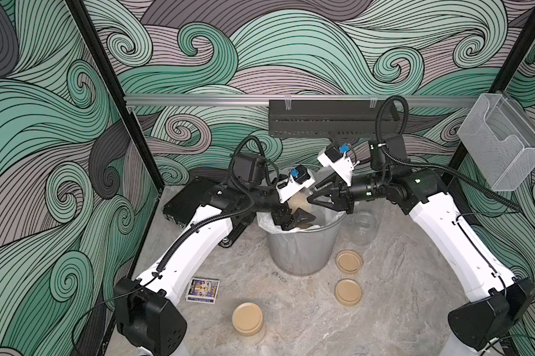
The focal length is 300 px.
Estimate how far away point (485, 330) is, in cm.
45.1
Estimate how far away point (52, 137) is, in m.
0.712
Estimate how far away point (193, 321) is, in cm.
88.1
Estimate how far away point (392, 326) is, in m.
0.869
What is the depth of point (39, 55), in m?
0.673
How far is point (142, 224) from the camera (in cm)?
114.1
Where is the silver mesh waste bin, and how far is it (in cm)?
(302, 253), 85.9 cm
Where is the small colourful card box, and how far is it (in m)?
(201, 289), 0.919 m
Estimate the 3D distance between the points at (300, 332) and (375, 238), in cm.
43.2
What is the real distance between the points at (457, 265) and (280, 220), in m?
0.360
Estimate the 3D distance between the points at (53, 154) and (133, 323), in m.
0.508
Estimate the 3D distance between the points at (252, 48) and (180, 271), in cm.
70.2
